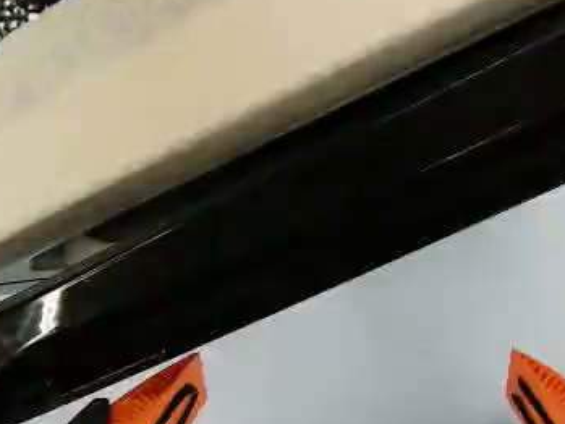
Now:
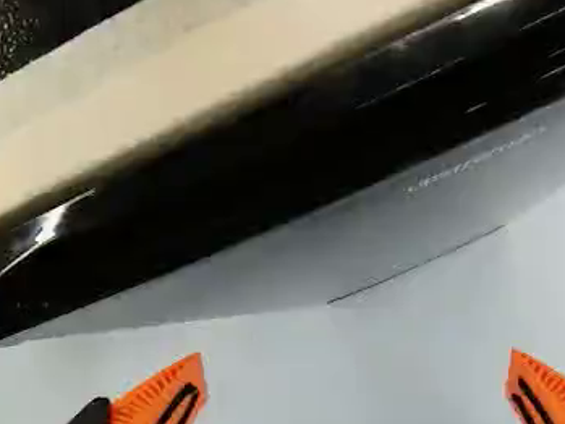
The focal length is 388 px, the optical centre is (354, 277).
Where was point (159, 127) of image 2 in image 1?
[149, 155]
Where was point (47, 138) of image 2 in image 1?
[4, 165]
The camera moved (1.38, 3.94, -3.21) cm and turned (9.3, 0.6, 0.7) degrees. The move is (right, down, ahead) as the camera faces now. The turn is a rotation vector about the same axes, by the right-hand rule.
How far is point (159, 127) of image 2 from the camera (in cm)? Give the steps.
Match in image 1: (149, 155)
Lens distortion: small
With the camera's turn undone = (149, 155) rotated by (-9.3, -0.6, -0.7) degrees = (150, 223)
Shift in y = 223 - 127 = 96 px
Pixels from centre = 223 - 277 = -54 px
Depth = (focal length · move down - pixels from centre · move ahead) / shift = (388 · 3.94 - (-54) · (-3.21)) / 96 = (1528.72 - 173.34) / 96 = 1355.38 / 96 = 14.1 cm
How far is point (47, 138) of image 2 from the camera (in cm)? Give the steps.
Match in image 1: (4, 165)
Lens distortion: too large to triangulate
Depth by eye ≈ 14.3 cm
